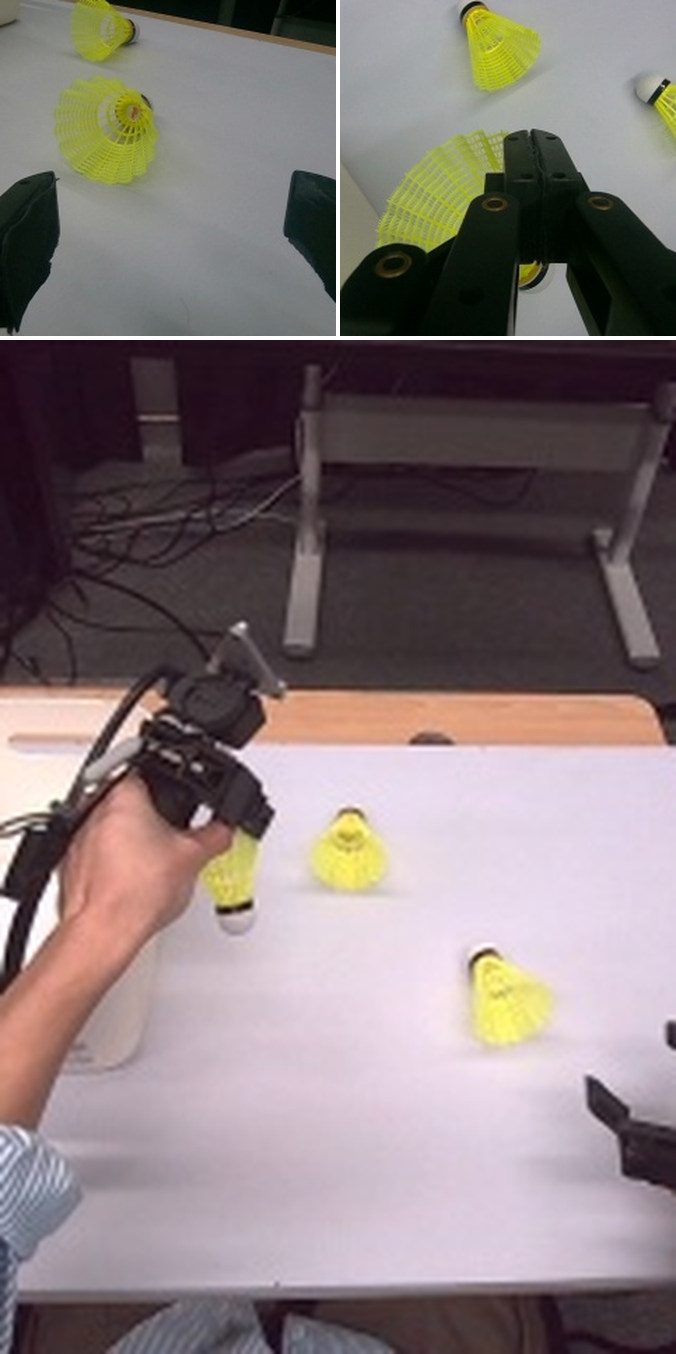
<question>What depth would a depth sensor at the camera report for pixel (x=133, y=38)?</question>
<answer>Approximately 36.1 cm</answer>
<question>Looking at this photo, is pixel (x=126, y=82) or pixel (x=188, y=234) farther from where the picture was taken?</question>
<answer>Pixel (x=126, y=82)</answer>
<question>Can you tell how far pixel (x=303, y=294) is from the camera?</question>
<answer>Approximately 14.6 cm</answer>
